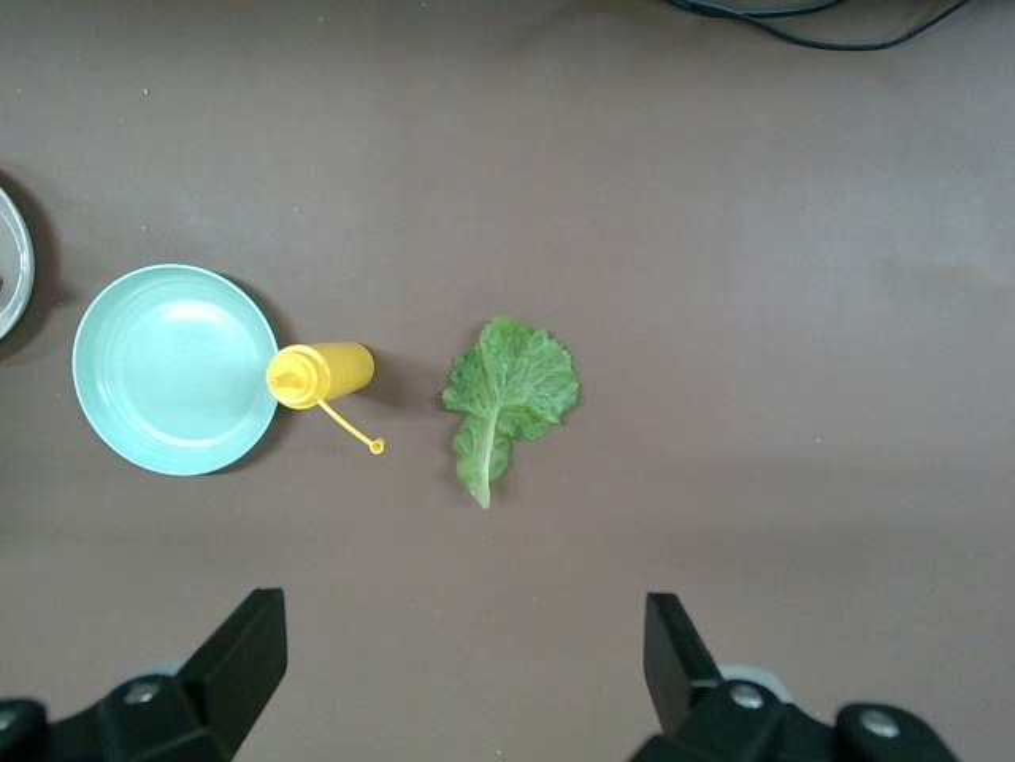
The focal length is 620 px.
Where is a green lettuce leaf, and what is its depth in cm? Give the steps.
Location: (513, 384)
Edges: (455, 452), (553, 339)
Size in the image = sqrt((553 - 455)^2 + (452 - 339)^2) = 150 px
Real size ≈ 14.0 cm
Distance = focal length * real size / size in the image = 620 * 14.0 / 150 = 57.9 cm
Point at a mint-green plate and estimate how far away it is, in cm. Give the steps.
Location: (175, 348)
Edges: (174, 265), (174, 473)
Size in the image = 473 - 265 = 208 px
Real size ≈ 19.7 cm
Distance = focal length * real size / size in the image = 620 * 19.7 / 208 = 58.7 cm
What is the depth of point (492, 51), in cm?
56.0
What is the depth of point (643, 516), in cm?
59.9
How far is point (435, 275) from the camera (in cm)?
58.2
